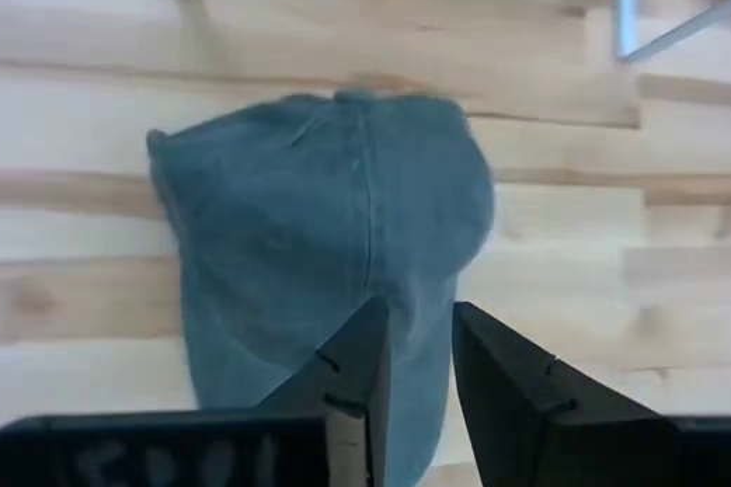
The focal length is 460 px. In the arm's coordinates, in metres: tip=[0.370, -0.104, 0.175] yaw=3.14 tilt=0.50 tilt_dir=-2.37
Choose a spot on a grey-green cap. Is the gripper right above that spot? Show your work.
Grey-green cap: at (327, 250)
Spot straight below the gripper: (343, 288)
Gap right in the image ≈ -0.009 m
Gap up in the image ≈ 0.015 m
Image right, in the arm's axes = (cos(yaw), sin(yaw)) = (cos(3.14), sin(3.14)) = (-1.000, 0.002)
Image up, in the arm's axes = (-sin(yaw), cos(yaw)) = (-0.002, -1.000)
Move = gap right × image right + gap up × image up = -0.009 × (-1.000, 0.002) + 0.015 × (-0.002, -1.000) = (0.009, -0.015) m
Goal = tip + move = (0.370, -0.104) + (0.009, -0.015) = (0.379, -0.119) m
Distance to move = √(0.009² + (-0.015)²) = 0.017 m
Lined up (within 0.02 m)? 0.017 < 0.02, so yes
